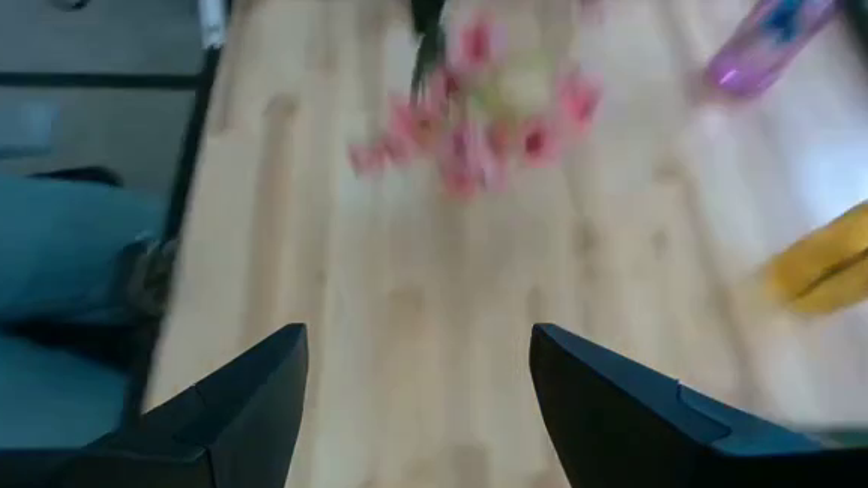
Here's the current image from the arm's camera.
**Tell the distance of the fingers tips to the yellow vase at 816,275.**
43.6 centimeters

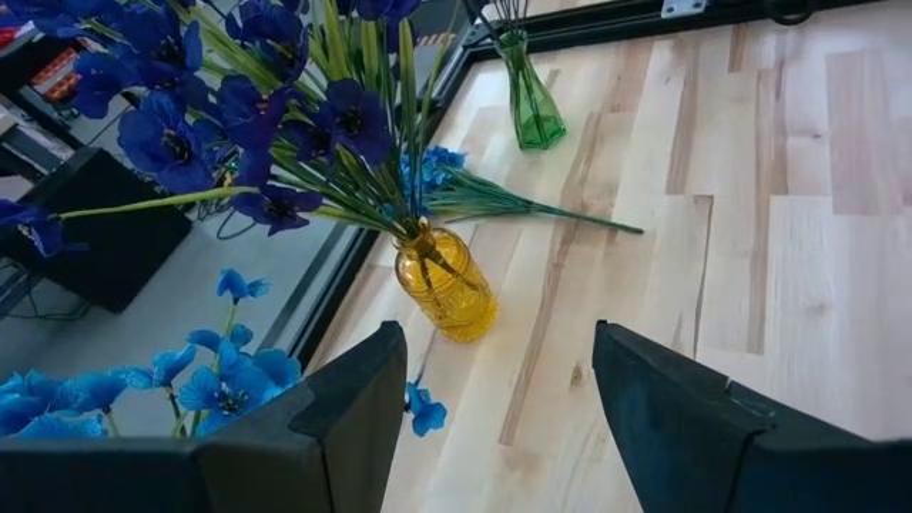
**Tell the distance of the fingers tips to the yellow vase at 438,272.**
26.8 centimeters

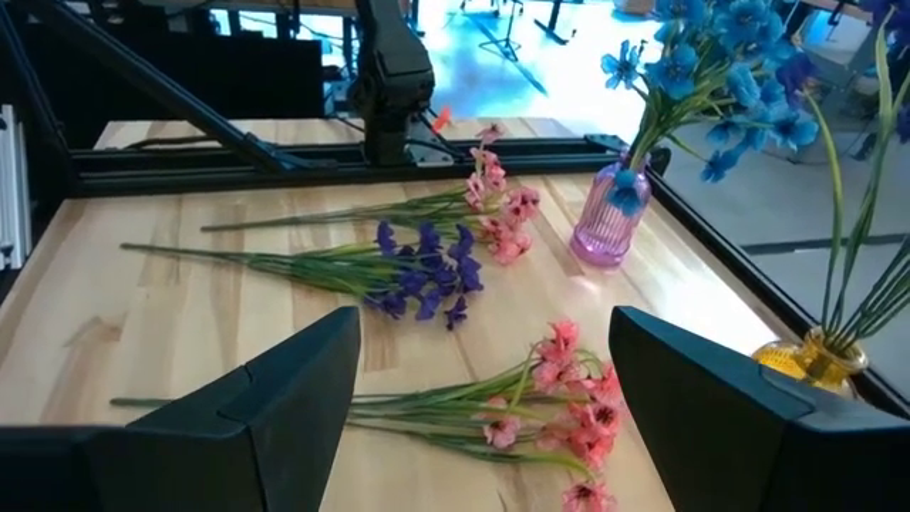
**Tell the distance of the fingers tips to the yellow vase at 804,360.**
30.1 centimeters

